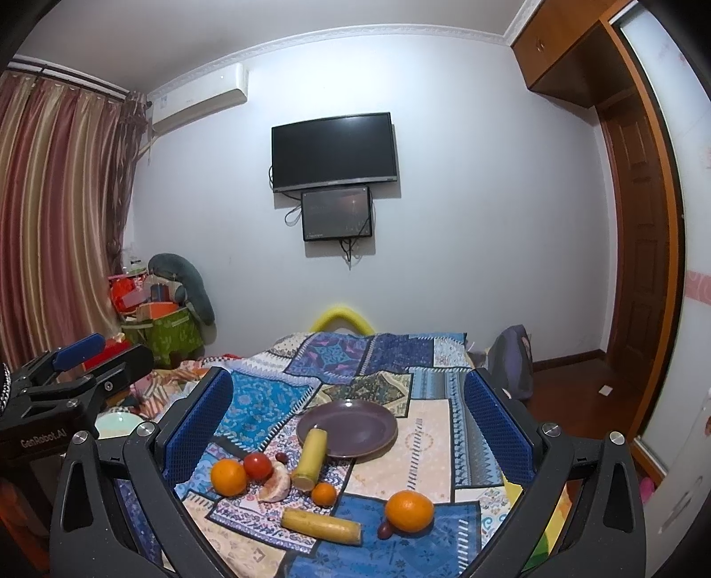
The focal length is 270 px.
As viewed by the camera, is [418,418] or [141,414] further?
[141,414]

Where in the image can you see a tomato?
[258,465]

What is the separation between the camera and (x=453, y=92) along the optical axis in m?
1.306

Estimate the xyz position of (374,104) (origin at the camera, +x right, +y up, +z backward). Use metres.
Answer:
(0.166, 1.168, -1.391)

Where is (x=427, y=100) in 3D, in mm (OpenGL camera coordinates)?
(499, 1203, -1344)

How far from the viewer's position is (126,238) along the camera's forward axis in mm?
1664

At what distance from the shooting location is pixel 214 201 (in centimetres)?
161.8

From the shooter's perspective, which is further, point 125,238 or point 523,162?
point 125,238

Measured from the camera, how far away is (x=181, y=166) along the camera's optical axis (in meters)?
1.601

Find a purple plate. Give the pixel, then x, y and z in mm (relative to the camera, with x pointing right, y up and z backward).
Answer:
(356, 422), at (18, -259, -516)

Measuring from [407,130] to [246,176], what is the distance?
1046 mm

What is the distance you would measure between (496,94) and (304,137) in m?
1.318

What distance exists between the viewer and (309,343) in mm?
863

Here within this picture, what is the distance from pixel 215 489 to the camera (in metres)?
0.309

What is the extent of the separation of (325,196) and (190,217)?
996 mm

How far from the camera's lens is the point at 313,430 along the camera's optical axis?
0.416 metres

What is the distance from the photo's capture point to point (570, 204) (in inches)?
52.61

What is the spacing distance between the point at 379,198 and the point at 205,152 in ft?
4.169

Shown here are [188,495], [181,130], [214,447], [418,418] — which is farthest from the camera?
[181,130]
